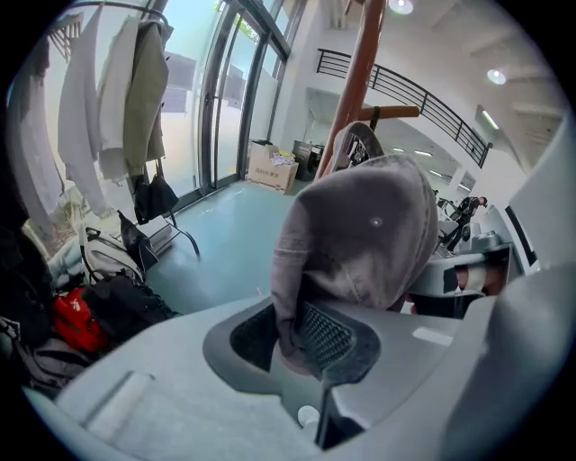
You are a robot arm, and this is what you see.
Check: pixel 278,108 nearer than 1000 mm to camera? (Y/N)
N.
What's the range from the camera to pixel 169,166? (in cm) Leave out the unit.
97.1
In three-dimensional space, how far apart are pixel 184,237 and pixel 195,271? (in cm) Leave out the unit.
38.0
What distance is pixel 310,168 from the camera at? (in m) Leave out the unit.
2.866
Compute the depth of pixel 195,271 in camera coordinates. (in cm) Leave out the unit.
83.9
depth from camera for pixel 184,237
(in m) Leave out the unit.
1.023
